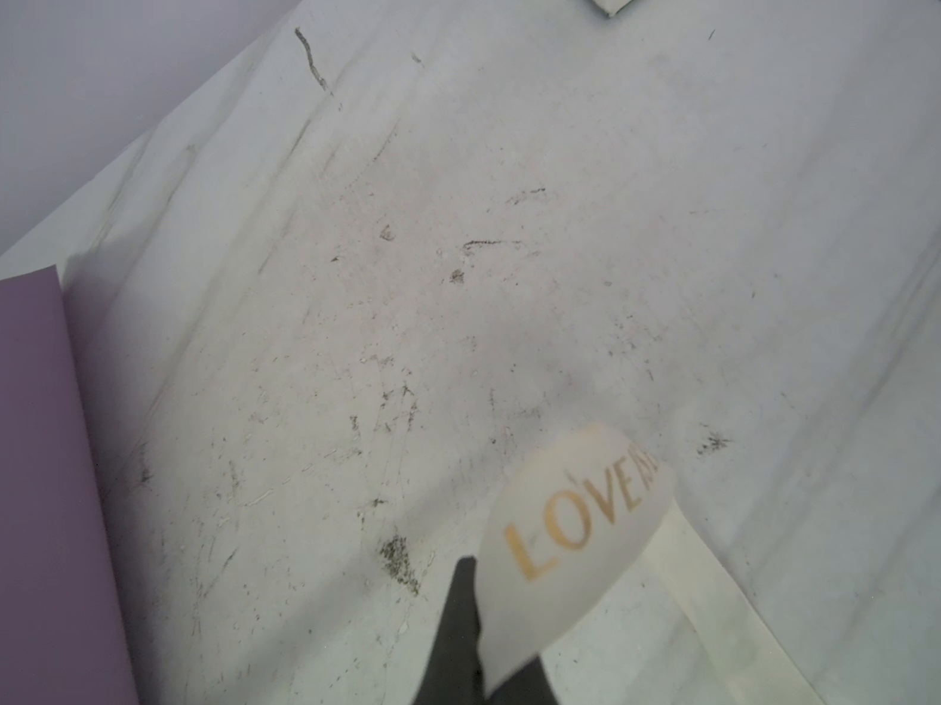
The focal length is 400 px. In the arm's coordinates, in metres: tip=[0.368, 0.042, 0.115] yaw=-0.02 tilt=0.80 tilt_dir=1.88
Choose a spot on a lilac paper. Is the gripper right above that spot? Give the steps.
Lilac paper: at (18, 632)
Where the gripper would land: (542, 523)
Offset right in the image ≈ -0.235 m
Offset up in the image ≈ -0.046 m
Image right, in the arm's axes = (cos(yaw), sin(yaw)) = (cos(-0.02), sin(-0.02)) = (1.000, -0.020)
Image up, in the arm's axes = (-sin(yaw), cos(yaw)) = (0.020, 1.000)
Move = offset right · image right + offset up · image up = -0.235 · (1.000, -0.020) + (-0.046) · (0.020, 1.000) = (-0.236, -0.041) m
New position = tip + move = (0.368, 0.042) + (-0.236, -0.041) = (0.132, 0.001) m
Length of the move = √((-0.236)² + (-0.041)²) = 0.240 m
Lined up (within 0.02 m)? 0.240 ≥ 0.02, so no
